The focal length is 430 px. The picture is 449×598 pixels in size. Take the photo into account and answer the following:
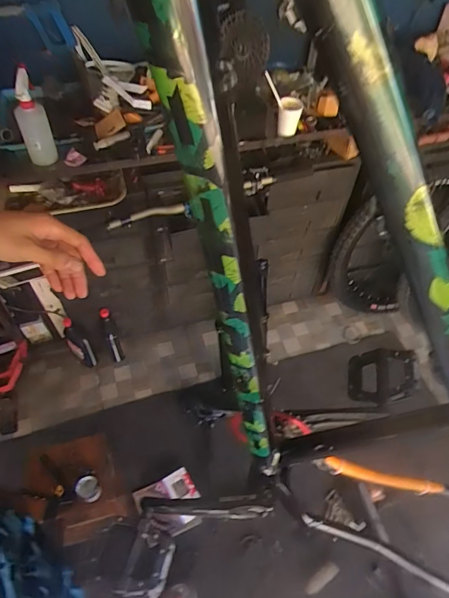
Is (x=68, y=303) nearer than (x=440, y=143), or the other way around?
(x=440, y=143)

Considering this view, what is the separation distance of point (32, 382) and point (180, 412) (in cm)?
61.2

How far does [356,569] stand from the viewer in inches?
53.33

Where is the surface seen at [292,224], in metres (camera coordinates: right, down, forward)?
(0.262, -0.287, 1.662)

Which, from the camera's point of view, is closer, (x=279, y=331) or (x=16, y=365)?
(x=16, y=365)

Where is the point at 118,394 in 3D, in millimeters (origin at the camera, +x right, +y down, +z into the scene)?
(-436, 396, 1748)

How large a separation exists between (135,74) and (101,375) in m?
1.124

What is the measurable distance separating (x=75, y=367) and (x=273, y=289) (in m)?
0.944

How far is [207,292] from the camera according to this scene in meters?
1.786

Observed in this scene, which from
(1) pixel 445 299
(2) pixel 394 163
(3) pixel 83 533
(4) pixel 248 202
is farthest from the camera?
(4) pixel 248 202

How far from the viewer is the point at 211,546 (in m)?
1.434

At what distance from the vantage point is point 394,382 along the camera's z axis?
666 millimetres

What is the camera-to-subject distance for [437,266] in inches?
12.40

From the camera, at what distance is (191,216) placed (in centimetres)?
128.9

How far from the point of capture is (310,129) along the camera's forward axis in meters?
1.355

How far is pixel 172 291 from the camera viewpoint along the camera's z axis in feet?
5.824

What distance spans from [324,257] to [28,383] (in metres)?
1.332

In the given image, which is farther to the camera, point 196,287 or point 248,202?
point 196,287

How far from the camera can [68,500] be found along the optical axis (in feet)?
3.540

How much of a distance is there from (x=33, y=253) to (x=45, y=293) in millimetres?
1164

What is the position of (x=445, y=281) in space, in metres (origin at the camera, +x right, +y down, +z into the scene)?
(0.167, -0.013, 0.323)

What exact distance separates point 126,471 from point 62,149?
111.3 centimetres

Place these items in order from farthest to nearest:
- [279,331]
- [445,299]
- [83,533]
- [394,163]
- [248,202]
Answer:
[279,331] → [248,202] → [83,533] → [445,299] → [394,163]
